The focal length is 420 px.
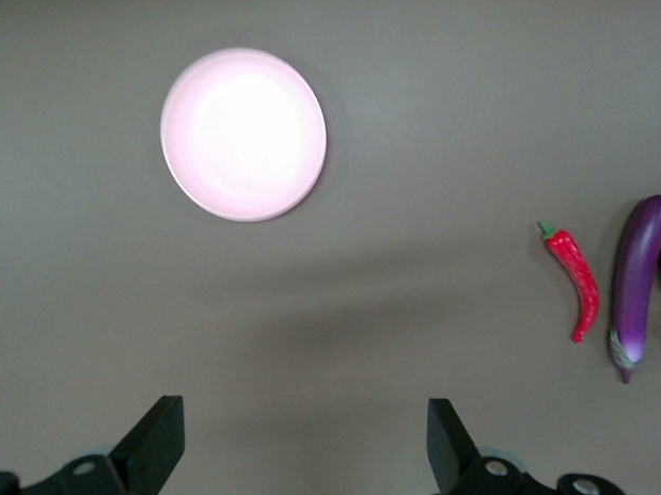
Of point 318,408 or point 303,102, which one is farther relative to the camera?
point 318,408

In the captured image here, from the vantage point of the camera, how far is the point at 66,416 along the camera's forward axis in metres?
0.59

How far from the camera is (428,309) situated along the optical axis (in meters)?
0.55

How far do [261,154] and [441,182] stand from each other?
0.23m

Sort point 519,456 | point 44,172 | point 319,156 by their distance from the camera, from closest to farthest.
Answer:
1. point 319,156
2. point 44,172
3. point 519,456

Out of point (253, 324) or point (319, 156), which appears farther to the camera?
point (253, 324)

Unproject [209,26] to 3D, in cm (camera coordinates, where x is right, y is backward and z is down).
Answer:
(-14.6, -49.8, -26.7)

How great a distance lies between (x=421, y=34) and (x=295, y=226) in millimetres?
279

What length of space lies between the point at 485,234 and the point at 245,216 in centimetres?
30.7

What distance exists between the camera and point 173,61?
50.6 cm

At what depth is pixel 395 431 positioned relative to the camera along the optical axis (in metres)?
0.58

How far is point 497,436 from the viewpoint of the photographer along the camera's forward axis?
0.58m

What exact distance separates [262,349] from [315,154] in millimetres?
270

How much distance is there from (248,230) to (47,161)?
272 millimetres

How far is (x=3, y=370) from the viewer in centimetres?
57.8

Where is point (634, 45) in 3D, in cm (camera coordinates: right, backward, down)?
(36.3, -49.0, -24.2)

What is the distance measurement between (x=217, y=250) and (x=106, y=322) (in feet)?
0.62

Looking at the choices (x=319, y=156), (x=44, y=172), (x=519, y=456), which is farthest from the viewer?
(x=519, y=456)

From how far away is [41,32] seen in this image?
50.4 cm

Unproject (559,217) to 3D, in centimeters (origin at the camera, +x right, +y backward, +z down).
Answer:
(29.3, -52.6, -3.9)

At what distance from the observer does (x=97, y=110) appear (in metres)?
0.52

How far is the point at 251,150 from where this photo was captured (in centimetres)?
51.4
